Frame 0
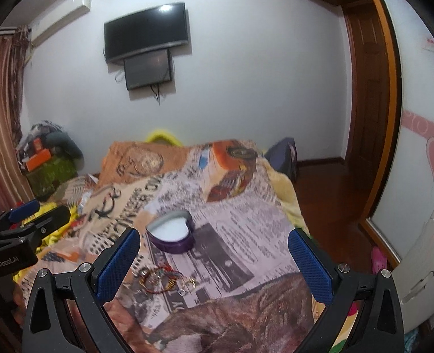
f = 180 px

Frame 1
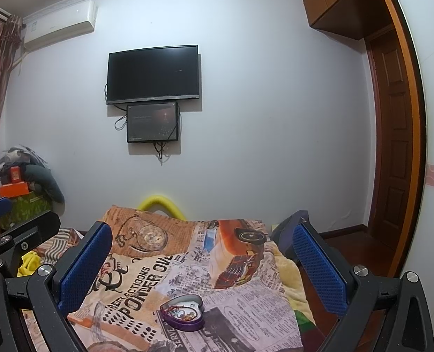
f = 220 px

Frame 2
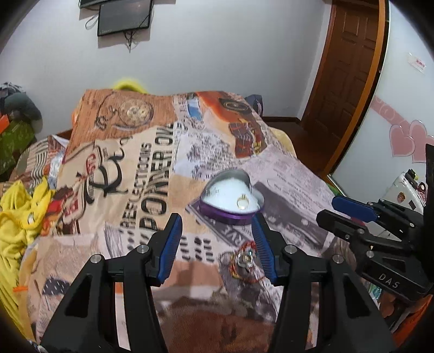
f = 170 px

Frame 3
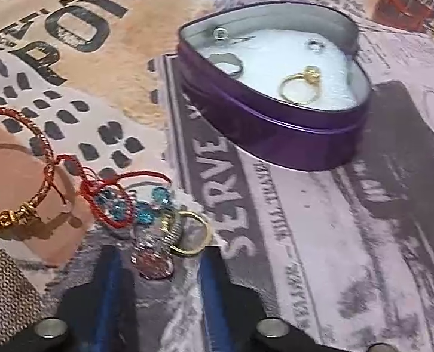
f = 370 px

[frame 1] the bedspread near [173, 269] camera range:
0.586 m
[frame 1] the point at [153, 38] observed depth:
1.443 m
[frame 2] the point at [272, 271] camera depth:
0.066 m
